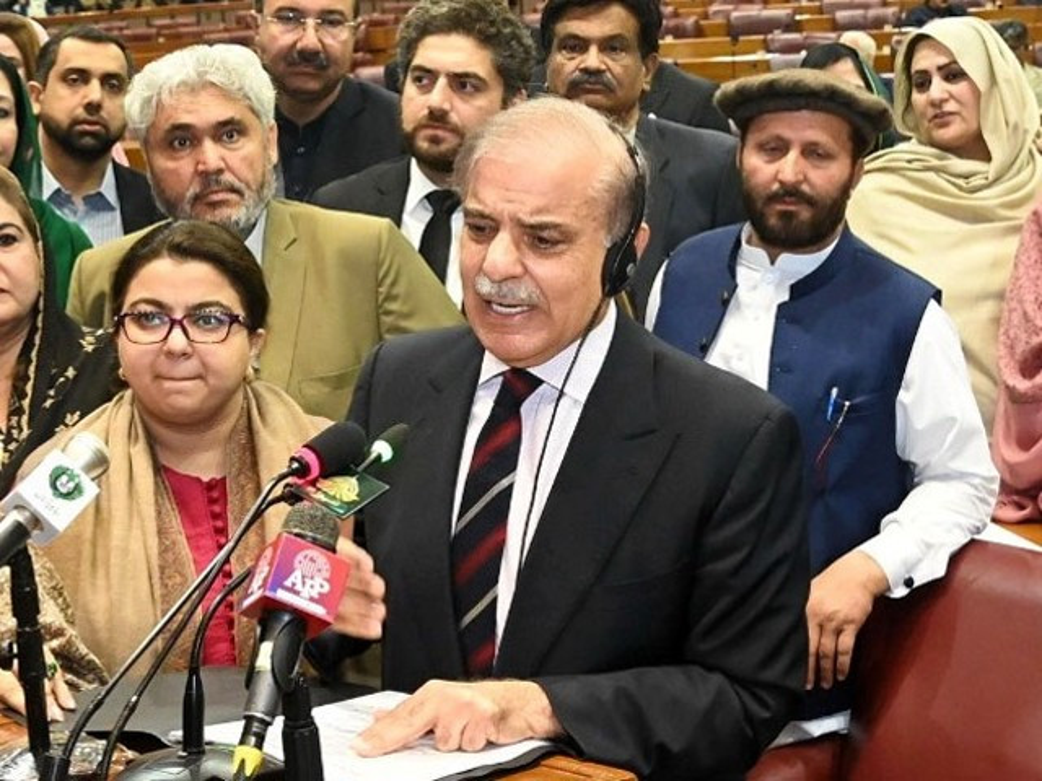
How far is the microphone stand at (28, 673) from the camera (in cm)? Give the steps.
Opposite edges: (18, 550), (42, 761)
Physical span across the view ≈ 17.3 cm
Apparent span = √((42 - 18)² + (761 - 550)²) = 212 px
Focal length ≈ 2730 px
Depth = focal length · physical span / apparent span = 2730 · 17.3 / 212 = 222.8 cm
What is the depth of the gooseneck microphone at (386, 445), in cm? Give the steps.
Opposite edges: (358, 471), (408, 425)
Physical span across the view ≈ 5.3 cm
Apparent span = √((408 - 358)² + (471 - 425)²) = 68 px
Depth = focal length · physical span / apparent span = 2730 · 5.3 / 68 = 212.8 cm
